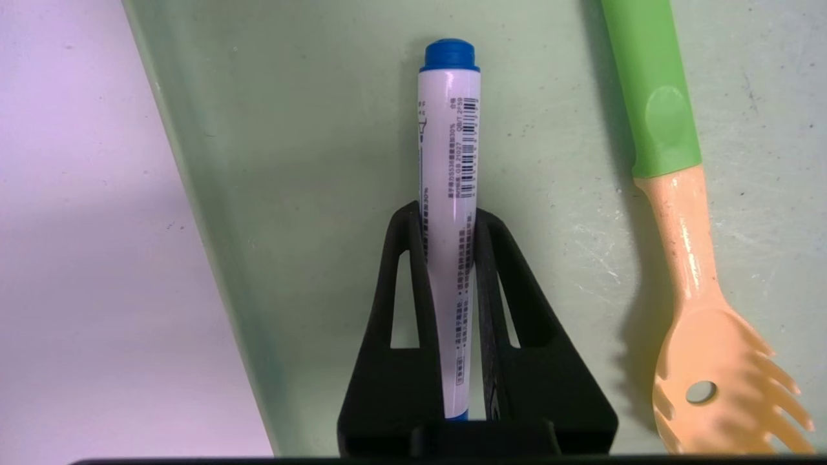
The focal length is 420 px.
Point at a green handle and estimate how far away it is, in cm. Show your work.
Position in the image: (638, 18)
Edges: (622, 89), (684, 78)
Apparent size = sqrt((684 - 622)^2 + (89 - 78)^2) = 63 px
Physical size ≈ 1.4 cm
Depth = focal length * physical size / apparent size = 420 * 1.4 / 63 = 9.3 cm
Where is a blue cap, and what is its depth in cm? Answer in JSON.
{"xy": [449, 53], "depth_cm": 11.7}
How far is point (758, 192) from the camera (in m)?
0.113
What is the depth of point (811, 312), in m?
0.121
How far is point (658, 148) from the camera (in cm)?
10.1
